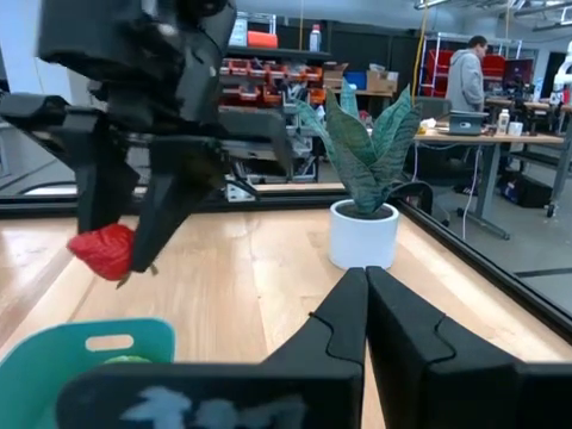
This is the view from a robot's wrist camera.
Edge to edge, how wide is the red strawberry?
-> 0.03 m.
Taking depth into account, what's the distance between the red strawberry located at (103, 246) and the potted green plant located at (367, 156)?
(A) 0.19 m
(B) 0.32 m
(C) 0.11 m
(D) 0.54 m
-> B
What's farther from the viewpoint: the red strawberry or the potted green plant?
(A) the potted green plant
(B) the red strawberry
-> A
